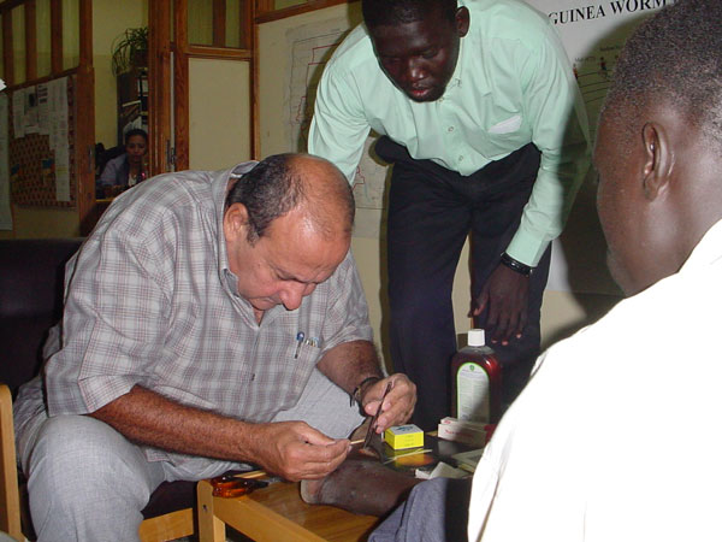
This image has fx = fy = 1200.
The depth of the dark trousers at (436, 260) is 2.926 meters.
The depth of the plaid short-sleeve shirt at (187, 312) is 2.306 meters.
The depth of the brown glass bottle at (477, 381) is 2.370 meters.
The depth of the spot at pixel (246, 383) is 2.416 meters.
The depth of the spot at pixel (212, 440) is 2.196 meters.
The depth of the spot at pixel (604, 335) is 1.302 meters.
